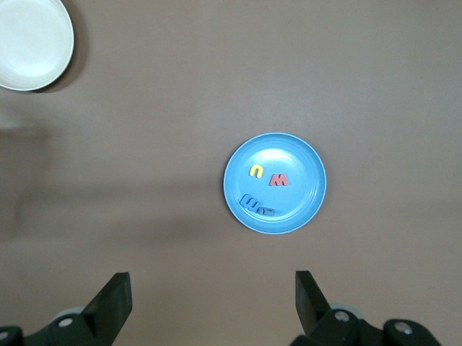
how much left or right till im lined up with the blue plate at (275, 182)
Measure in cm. That's 9.9 cm right.
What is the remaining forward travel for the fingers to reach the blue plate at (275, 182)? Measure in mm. Around 392 mm to go.
